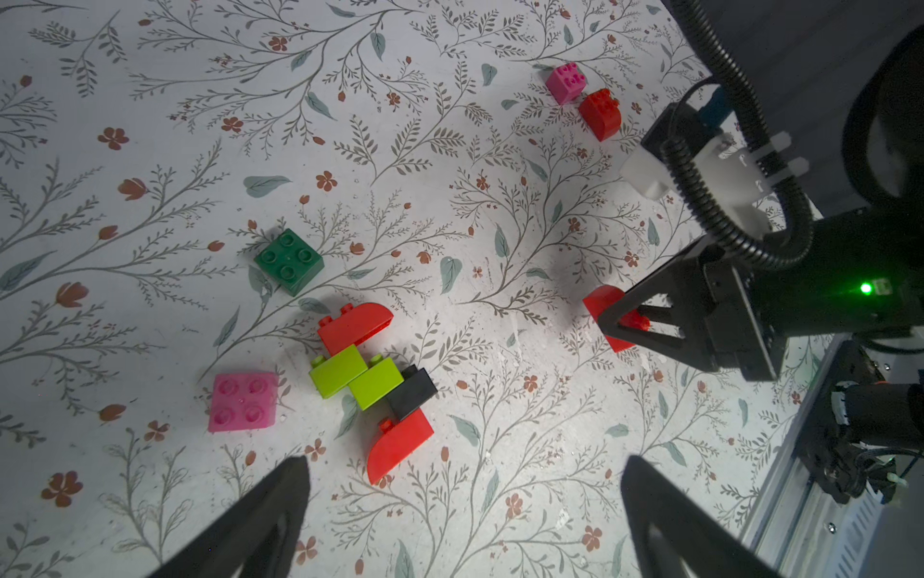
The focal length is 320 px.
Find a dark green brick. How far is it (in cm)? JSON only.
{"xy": [290, 261], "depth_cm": 22.7}
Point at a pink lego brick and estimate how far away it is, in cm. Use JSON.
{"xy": [245, 392], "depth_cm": 20.0}
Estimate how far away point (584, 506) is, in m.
0.266
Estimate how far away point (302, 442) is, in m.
0.219
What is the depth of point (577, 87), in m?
0.369
